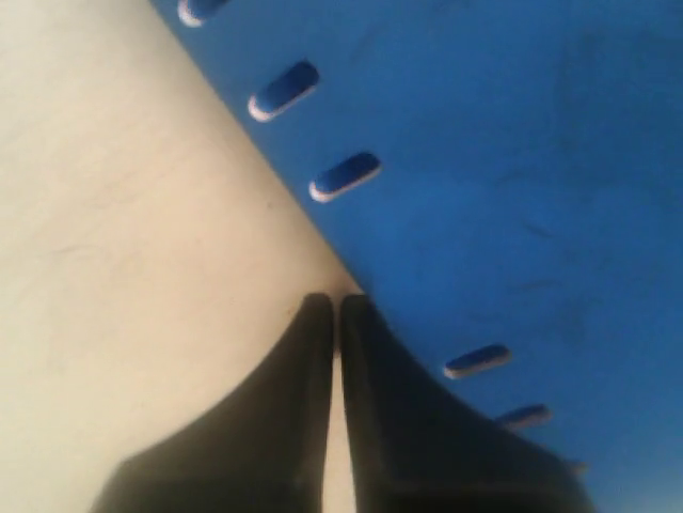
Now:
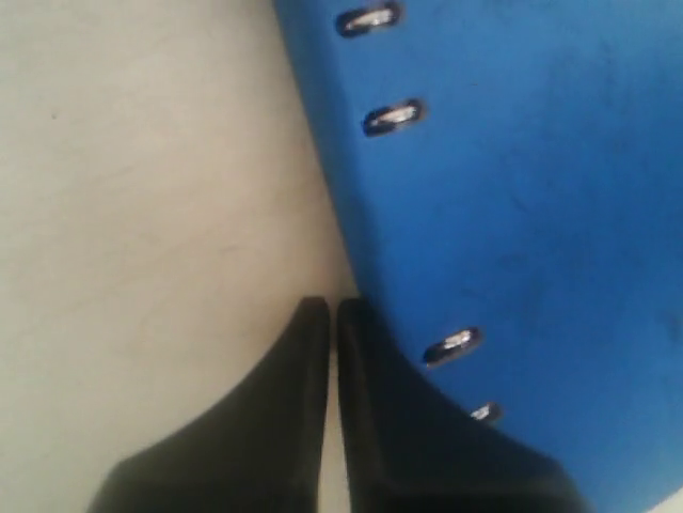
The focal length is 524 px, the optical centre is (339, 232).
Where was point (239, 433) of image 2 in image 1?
on the gripper
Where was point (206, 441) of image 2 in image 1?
on the gripper
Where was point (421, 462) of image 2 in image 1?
on the gripper
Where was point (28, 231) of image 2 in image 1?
out of view
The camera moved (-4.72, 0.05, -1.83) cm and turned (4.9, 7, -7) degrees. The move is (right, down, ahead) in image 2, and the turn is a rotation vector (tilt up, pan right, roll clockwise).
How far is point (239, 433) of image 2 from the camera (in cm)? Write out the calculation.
Same point in image 1: it moves with the camera, so can't triangulate
Depth by eye ≈ 7.1 cm
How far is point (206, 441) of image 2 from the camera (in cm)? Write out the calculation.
Same point in image 1: it moves with the camera, so can't triangulate
Depth by eye ≈ 6.8 cm
